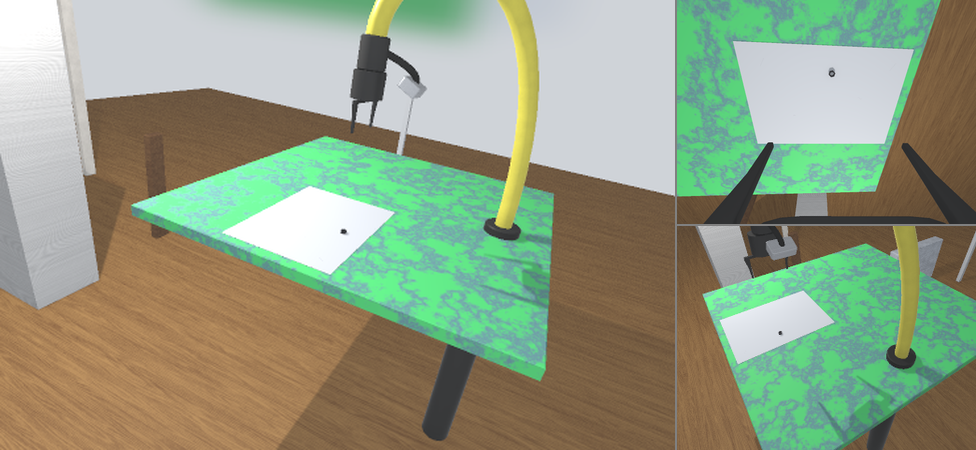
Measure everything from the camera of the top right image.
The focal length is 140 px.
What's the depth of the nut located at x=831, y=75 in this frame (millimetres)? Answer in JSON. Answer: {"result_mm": 323}
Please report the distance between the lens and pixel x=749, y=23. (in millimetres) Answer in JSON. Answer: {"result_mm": 272}
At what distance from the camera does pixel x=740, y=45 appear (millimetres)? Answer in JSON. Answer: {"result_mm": 288}
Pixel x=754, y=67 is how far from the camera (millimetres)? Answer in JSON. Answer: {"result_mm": 310}
